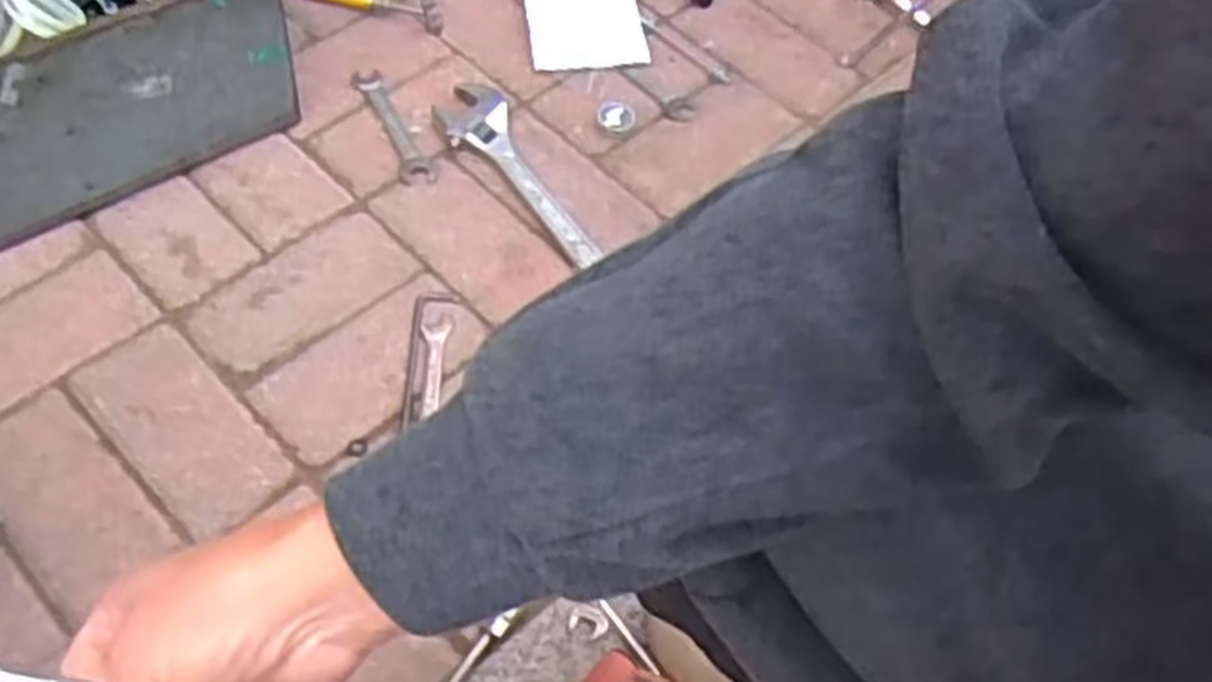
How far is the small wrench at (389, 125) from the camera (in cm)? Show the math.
Edge pixels: (373, 70), (429, 180)
Physical size parallel to the image plane ≈ 12.0 cm
Apparent size = √((429 − 373)² + (180 − 70)²) = 123 px
Focal length ≈ 1100 px
Depth = focal length × physical size ÷ apparent size = 1100 × 12.0 ÷ 123 = 107.3 cm
